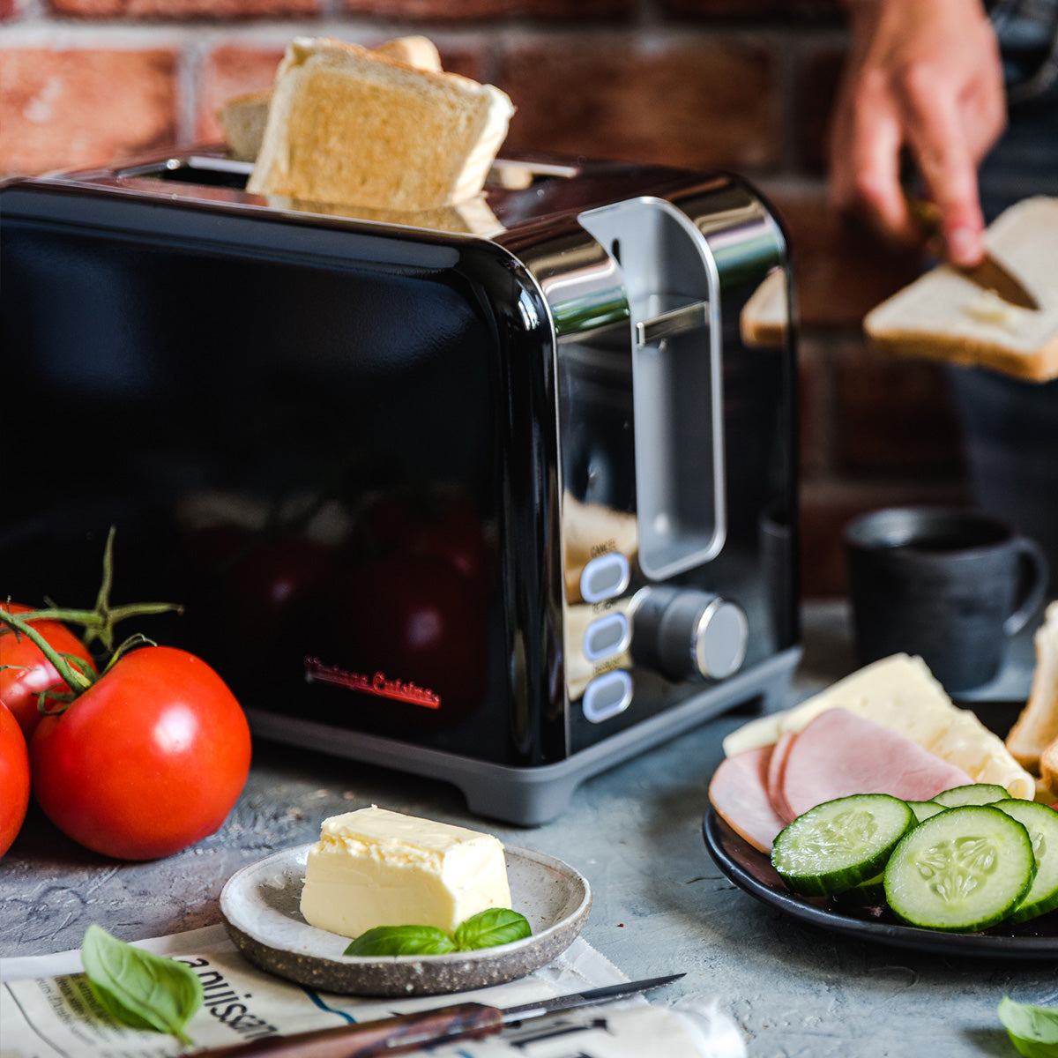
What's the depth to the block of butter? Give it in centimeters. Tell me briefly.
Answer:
About 71.3 centimetres from the camera.
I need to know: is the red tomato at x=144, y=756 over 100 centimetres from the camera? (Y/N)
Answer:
N
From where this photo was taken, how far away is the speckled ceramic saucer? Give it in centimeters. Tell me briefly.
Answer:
Maybe 69.9 centimetres.
